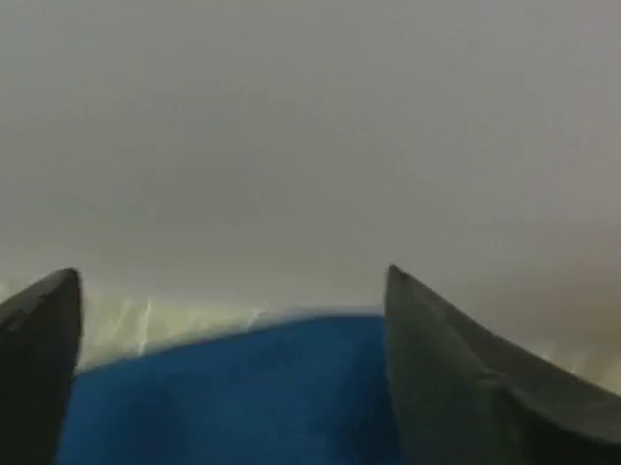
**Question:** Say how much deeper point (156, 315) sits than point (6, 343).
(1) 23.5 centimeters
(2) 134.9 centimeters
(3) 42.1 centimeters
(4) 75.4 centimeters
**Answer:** 3

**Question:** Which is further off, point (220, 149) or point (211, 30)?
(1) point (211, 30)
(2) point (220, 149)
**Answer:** 2

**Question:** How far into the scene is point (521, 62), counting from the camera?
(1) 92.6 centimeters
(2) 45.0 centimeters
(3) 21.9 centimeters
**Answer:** 3

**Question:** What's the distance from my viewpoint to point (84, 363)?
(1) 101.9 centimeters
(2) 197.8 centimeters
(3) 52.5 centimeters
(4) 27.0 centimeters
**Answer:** 3

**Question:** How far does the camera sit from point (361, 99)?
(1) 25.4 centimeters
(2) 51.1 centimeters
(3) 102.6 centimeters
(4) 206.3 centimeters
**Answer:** 1

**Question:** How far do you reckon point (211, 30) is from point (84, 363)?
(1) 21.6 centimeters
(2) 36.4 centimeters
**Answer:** 2

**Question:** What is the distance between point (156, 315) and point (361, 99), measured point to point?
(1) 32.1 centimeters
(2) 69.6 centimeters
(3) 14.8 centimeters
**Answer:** 1

